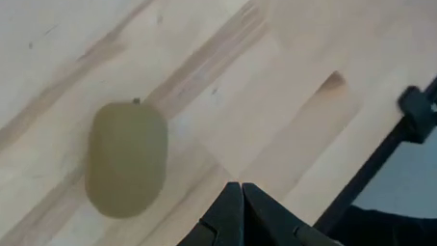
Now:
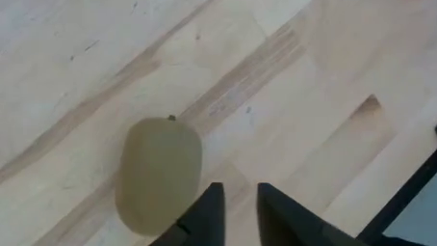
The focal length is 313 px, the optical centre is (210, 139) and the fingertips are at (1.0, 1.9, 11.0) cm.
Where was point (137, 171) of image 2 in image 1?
[104, 155]
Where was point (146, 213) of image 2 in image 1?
[118, 198]
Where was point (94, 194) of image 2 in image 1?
[64, 181]
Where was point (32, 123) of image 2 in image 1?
out of view
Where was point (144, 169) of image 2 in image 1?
[110, 153]
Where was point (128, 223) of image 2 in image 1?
[100, 208]
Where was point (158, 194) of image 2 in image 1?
[125, 177]
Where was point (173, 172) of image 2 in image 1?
[139, 154]
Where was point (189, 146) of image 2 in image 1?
[155, 129]
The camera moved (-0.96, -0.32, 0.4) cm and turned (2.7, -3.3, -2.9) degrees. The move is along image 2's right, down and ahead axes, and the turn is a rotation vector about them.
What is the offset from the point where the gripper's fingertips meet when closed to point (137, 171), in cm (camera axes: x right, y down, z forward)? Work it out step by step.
Same point in image 1: (104, 155)
Lens distortion: small
Corrected for the turn = (104, 155) rotated by (-2.7, 3.3, 2.9) degrees = (122, 165)
Disparity in x = 122 − 137 = -15 px
Pixels from centre = 122 − 210 = -88 px
Depth = (focal length × move right − pixels from centre × move ahead) / disparity = (313 × (-0.96) − (-88) × 0.4) / (-15) = (-300.48 − (-35.2)) / (-15) = -265.28 / (-15) = 17.7 cm
Right of the camera = (x − centre x) × depth / focal length = (137 − 210) × 17.7 / 313 = -4.1 cm
Down from the camera = (y − centre y) × depth / focal length = (171 − 139) × 17.7 / 313 = 1.8 cm
From the fingertips = (right, down, depth) − fingertips = (-4.1, 1.8, 17.7) − (1.0, 1.9, 11.0) = (-5.1, -0.1, 6.7) cm
Between the fingers? no
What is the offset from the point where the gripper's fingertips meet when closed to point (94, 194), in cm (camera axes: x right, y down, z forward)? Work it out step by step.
Same point in image 1: (64, 181)
Lens distortion: small
Corrected for the turn = (64, 181) rotated by (-2.7, 3.3, 2.9) degrees = (82, 188)
Disparity in x = 82 − 94 = -12 px
Pixels from centre = 82 − 210 = -128 px
Depth = (focal length × move right − pixels from centre × move ahead) / disparity = (313 × (-0.96) − (-128) × 0.4) / (-12) = (-300.48 − (-51.2)) / (-12) = -249.28 / (-12) = 20.8 cm
Right of the camera = (x − centre x) × depth / focal length = (94 − 210) × 20.8 / 313 = -7.7 cm
Down from the camera = (y − centre y) × depth / focal length = (194 − 139) × 20.8 / 313 = 3.7 cm
From the fingertips = (right, down, depth) − fingertips = (-7.7, 3.7, 20.8) − (1.0, 1.9, 11.0) = (-8.7, 1.8, 9.8) cm
Between the fingers? no
